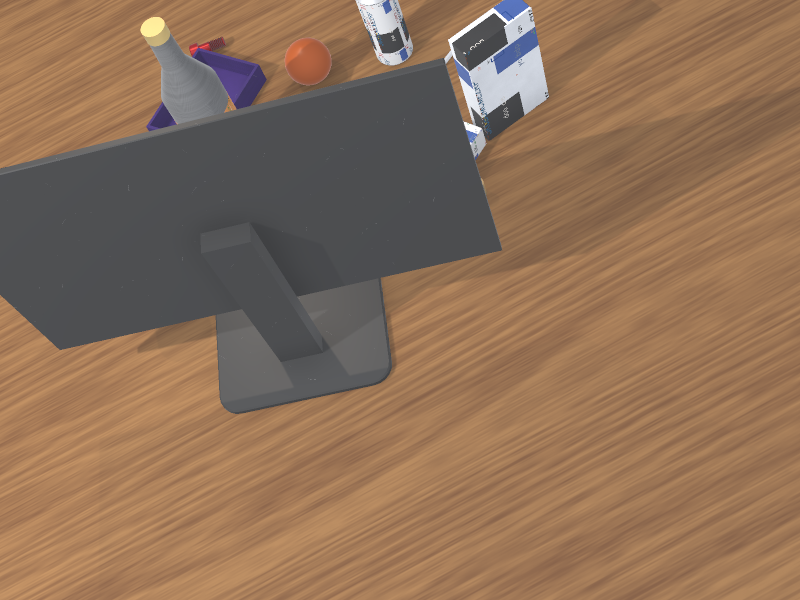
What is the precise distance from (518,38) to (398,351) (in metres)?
0.412

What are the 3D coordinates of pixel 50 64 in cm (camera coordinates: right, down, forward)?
(-53.6, -36.1, 185.7)

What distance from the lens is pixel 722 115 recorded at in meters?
1.537

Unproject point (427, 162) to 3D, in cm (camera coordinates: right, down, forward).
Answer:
(2.8, -13.9, 122.7)

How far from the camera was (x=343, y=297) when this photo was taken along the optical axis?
5.009ft

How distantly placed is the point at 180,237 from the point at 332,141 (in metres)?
0.219

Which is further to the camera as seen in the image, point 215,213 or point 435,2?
point 435,2

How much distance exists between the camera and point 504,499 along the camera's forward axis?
1.364 metres

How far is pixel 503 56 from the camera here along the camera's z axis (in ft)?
4.900

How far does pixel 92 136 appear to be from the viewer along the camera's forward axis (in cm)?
176.7

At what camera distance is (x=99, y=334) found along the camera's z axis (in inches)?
56.86

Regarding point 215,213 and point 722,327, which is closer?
point 215,213

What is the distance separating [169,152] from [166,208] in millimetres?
93

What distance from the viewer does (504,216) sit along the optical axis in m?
1.541

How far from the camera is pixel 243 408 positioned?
4.869 ft

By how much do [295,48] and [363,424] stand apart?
1.812 feet

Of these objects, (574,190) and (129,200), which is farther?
(574,190)
